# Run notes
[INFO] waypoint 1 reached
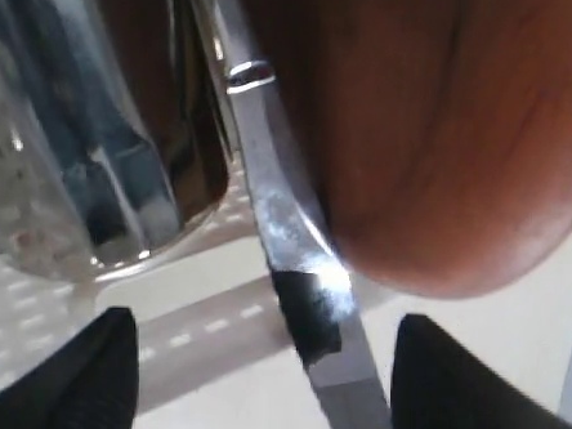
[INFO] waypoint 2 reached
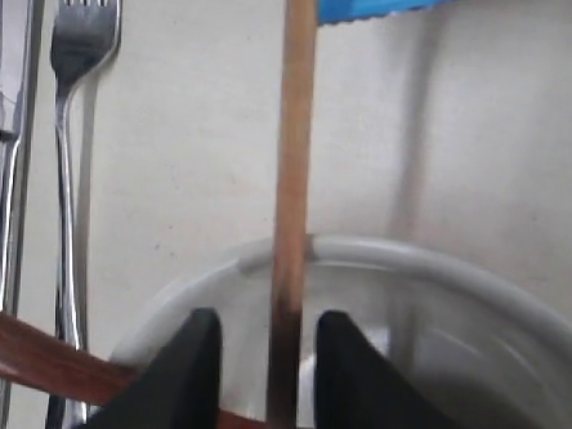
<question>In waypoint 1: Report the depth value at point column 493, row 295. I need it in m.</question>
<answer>about 0.407 m</answer>
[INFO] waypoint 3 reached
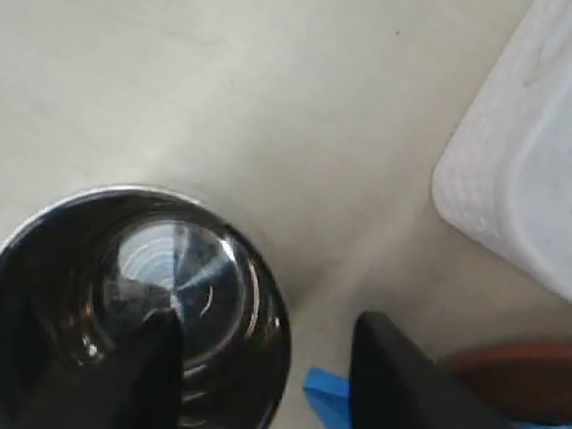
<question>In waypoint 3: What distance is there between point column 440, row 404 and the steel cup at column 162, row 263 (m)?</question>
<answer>about 0.122 m</answer>
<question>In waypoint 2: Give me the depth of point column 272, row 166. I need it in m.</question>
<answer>about 0.183 m</answer>
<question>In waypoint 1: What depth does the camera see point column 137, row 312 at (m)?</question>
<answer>about 0.241 m</answer>
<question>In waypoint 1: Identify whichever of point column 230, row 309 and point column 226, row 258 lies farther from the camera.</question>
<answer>point column 226, row 258</answer>
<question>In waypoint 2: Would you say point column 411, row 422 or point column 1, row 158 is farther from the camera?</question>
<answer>point column 1, row 158</answer>
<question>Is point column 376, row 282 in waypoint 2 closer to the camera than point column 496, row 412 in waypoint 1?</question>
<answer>no</answer>
